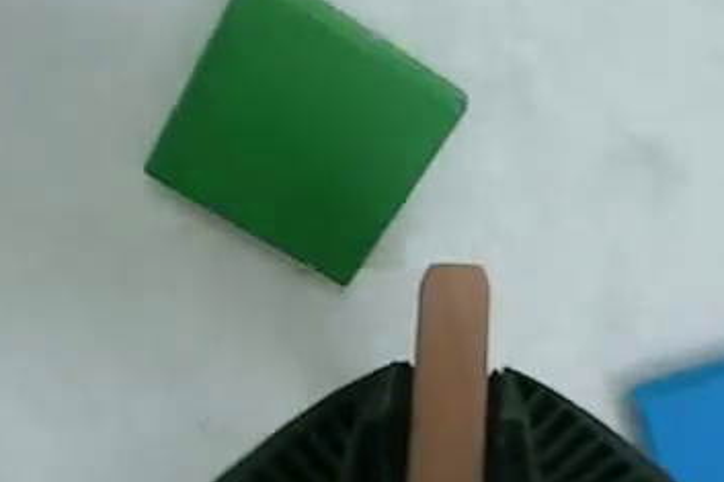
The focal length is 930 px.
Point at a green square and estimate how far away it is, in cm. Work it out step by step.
Location: (304, 130)
Opposite edges: (199, 64), (408, 193)
Span in pixels = √((408 − 199)² + (193 − 64)²) = 246 px
Physical span ≈ 3.5 cm
Distance = focal length × physical span / span in pixels = 930 × 3.5 / 246 = 13.2 cm
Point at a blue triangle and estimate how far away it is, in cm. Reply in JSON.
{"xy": [710, 417], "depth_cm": 15.7}
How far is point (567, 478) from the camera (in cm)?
10.4
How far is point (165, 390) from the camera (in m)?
0.166
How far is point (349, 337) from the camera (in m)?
0.159
